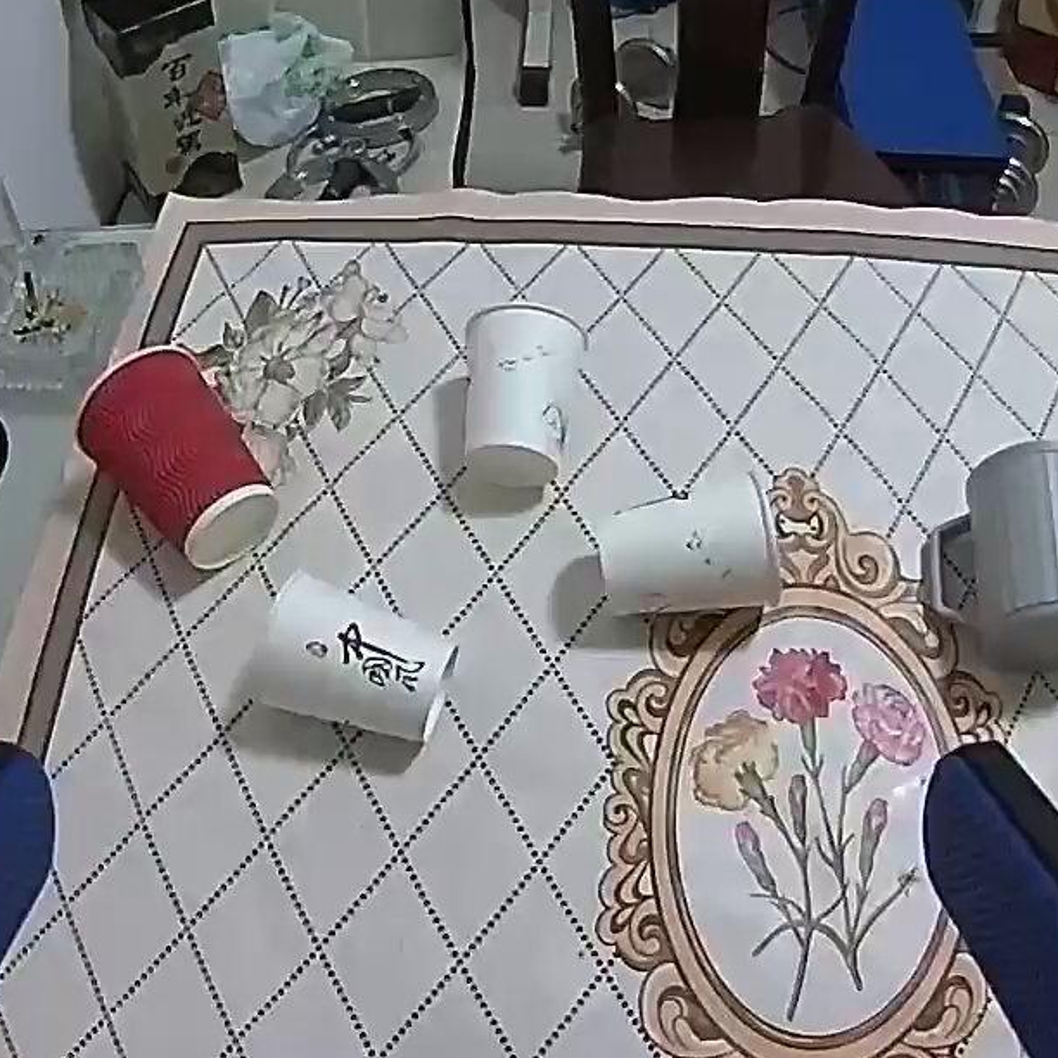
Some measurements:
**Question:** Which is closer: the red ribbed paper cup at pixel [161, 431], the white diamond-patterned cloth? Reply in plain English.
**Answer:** Looking at the red ribbed paper cup at pixel [161, 431] and the white diamond-patterned cloth, what sits nearer the lens is the white diamond-patterned cloth.

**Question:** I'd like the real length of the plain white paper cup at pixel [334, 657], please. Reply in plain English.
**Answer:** The estimated length of the plain white paper cup at pixel [334, 657] is 8.9 cm.

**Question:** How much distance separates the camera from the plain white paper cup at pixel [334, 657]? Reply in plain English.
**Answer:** As far as I can tell, the plain white paper cup at pixel [334, 657] is 49.2 cm from the camera.

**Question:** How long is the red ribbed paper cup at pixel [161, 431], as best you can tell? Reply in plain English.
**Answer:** The length of the red ribbed paper cup at pixel [161, 431] is about 13.1 cm.

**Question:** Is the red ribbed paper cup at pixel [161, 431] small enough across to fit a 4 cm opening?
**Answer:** no

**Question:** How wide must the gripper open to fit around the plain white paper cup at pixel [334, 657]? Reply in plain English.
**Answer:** Width-wise, the plain white paper cup at pixel [334, 657] comes in at 6.0 cm.

